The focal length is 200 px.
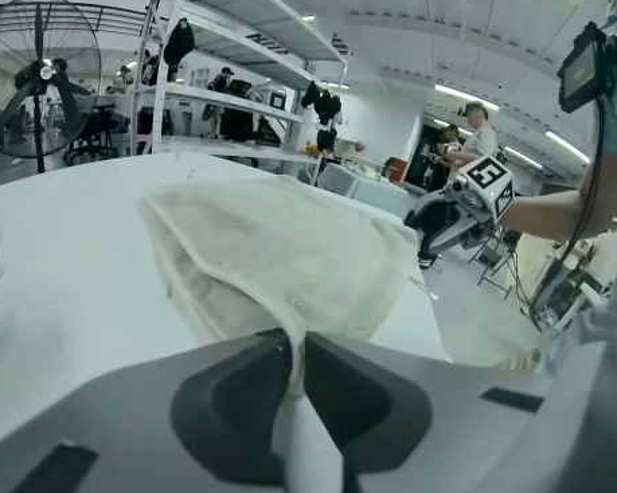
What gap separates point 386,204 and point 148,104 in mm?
2503

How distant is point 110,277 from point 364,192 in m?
1.73

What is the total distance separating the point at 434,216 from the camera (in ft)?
1.11

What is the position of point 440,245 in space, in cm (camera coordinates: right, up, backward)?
(21.0, 0.1, -29.6)

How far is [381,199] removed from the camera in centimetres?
176.0

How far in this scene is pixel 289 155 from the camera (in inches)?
80.53

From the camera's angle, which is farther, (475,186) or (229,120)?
(229,120)

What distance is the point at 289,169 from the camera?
9.556 feet

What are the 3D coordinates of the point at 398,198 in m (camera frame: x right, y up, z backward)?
(0.862, 0.454, -1.833)

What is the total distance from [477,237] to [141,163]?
2.370 ft

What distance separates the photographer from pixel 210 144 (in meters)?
1.34

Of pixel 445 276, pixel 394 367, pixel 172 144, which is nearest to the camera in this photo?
pixel 394 367

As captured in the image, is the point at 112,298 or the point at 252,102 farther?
the point at 252,102

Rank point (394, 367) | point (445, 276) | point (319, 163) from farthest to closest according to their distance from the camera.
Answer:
point (319, 163) > point (445, 276) > point (394, 367)

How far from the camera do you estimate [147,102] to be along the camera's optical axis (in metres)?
1.33

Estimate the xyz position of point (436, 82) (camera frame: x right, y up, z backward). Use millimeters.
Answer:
(2800, 3443, -3215)

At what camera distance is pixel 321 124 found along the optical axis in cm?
217.9

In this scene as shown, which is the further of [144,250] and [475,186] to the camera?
[475,186]

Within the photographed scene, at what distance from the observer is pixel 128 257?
0.14m

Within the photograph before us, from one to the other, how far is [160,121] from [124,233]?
3.789ft

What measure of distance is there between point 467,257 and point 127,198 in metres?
3.74

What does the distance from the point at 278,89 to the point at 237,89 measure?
1248 mm

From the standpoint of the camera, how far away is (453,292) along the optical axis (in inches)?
73.36
